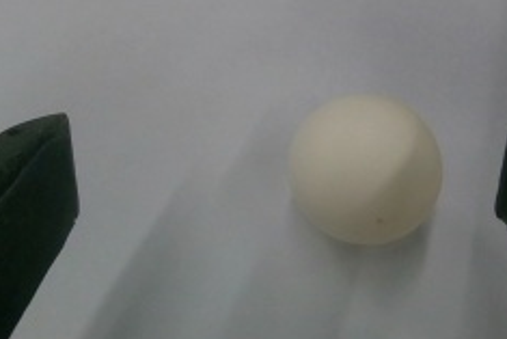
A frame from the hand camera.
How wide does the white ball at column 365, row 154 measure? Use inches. 1.5in
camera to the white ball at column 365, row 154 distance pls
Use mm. 112mm
